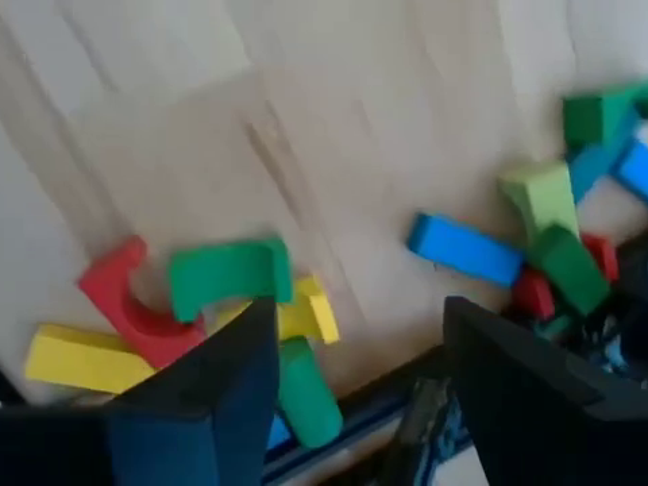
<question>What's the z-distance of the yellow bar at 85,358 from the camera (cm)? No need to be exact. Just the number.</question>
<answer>23</answer>
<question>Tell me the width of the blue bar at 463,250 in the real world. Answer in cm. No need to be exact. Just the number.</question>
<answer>3</answer>
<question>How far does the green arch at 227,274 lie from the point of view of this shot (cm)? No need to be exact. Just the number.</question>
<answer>23</answer>
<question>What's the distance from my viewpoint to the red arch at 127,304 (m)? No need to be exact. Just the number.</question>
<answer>0.22</answer>
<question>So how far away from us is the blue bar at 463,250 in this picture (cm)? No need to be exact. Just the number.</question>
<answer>27</answer>
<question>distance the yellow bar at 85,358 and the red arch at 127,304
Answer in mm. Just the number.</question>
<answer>39</answer>
